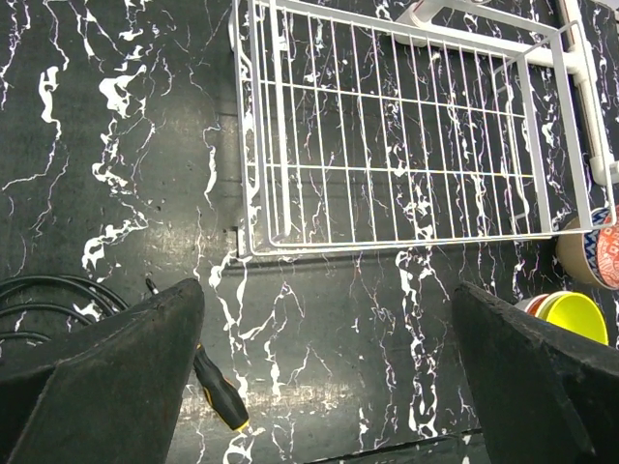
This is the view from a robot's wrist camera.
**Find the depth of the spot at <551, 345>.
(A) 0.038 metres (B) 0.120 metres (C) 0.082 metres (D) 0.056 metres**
(C)

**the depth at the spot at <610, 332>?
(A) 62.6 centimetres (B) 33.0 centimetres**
(A)

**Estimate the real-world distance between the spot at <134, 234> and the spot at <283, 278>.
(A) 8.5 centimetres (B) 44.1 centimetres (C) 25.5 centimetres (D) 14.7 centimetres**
(D)

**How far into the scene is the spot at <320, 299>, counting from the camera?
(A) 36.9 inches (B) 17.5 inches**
(B)

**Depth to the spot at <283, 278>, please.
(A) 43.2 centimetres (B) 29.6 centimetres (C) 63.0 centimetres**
(A)

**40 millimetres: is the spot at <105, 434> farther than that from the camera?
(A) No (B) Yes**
(B)

